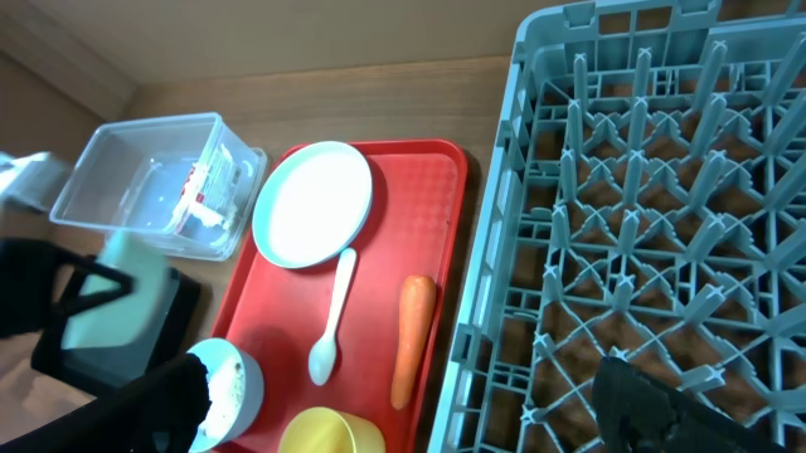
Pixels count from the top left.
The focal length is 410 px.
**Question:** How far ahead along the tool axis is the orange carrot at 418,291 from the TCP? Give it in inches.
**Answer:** 10.8 in.

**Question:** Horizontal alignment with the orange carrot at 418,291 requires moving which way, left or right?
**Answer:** Right.

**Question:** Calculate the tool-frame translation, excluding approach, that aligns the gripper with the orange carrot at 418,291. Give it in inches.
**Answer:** 0.7 in to the right and 6.3 in down.

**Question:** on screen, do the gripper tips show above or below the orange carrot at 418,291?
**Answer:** Below.

